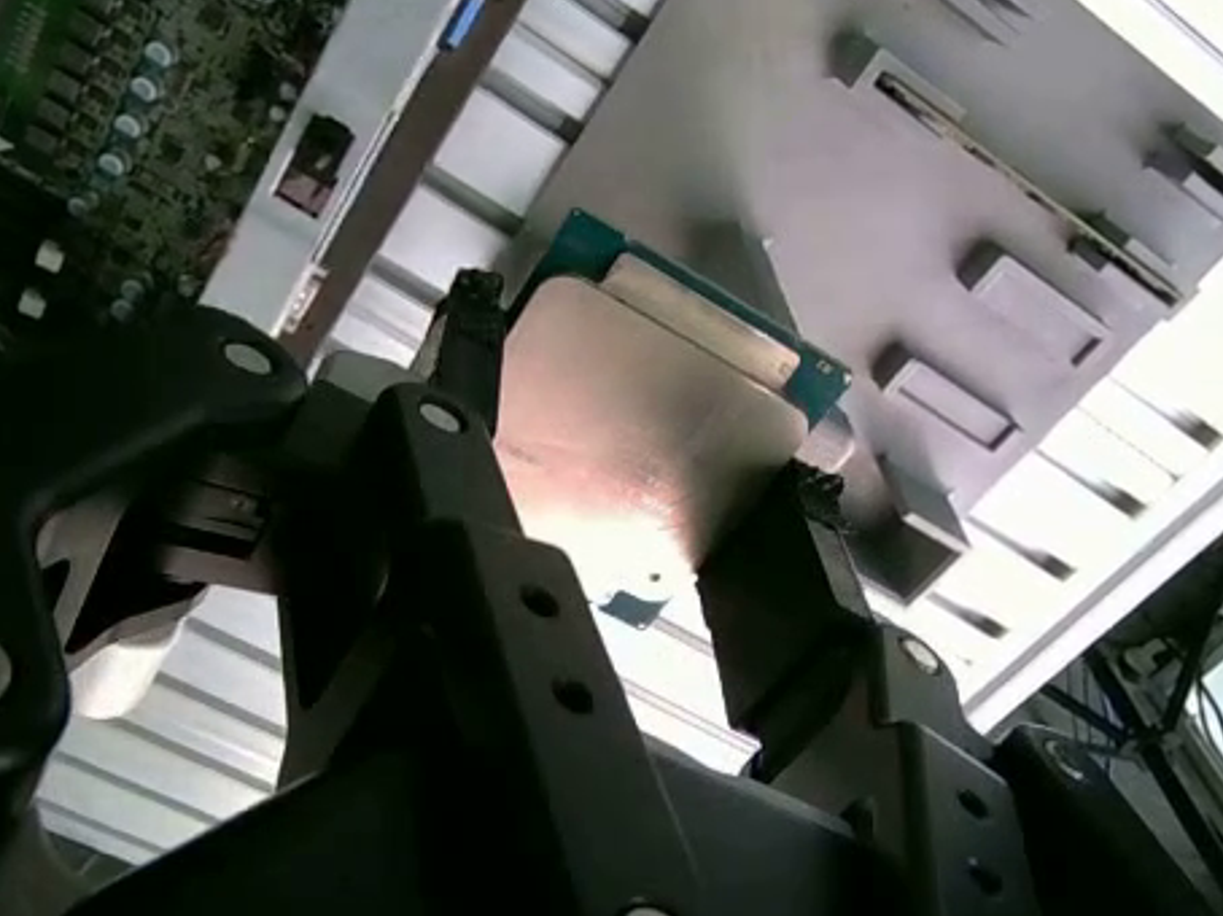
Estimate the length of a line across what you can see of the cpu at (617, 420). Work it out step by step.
True size ≈ 4.1 cm
Edges: (501, 347), (749, 503)
Size in pixels = sqrt((749 - 501)^2 + (503 - 347)^2) = 293 px
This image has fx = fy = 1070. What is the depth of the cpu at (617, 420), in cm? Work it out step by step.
Depth = focal length * true size / size in pixels = 1070 * 4.1 / 293 = 15.0 cm
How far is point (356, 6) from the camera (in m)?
0.193
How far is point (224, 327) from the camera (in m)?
0.108
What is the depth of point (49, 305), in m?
0.372
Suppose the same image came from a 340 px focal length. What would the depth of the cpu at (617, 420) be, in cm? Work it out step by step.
Depth = focal length * true size / size in pixels = 340 * 4.1 / 293 = 4.8 cm
